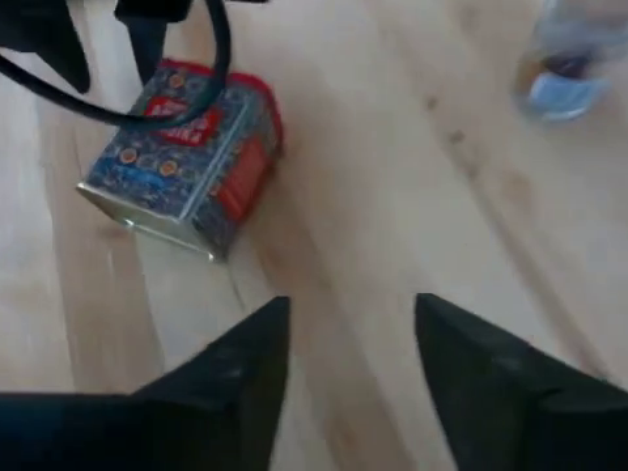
The estimated depth of the spot at pixel (353, 217) from the camera is 21.5 centimetres.
The fallen tin at pixel (186, 156) lies at roughly 18.8 centimetres from the camera.
Measured from the camera, the spot at pixel (470, 39) is 25.4 centimetres away.
The spot at pixel (226, 232) and the spot at pixel (105, 18) differ in depth, and the closer of them is the spot at pixel (226, 232).
The distance from the camera to the spot at pixel (208, 34) is 28.9 centimetres.
The 3D distance between the spot at pixel (90, 344) and the fallen tin at pixel (186, 156) comes to 10.6 centimetres.
Going straight from the spot at pixel (626, 68) to the spot at pixel (105, 18) covers 34.3 centimetres.
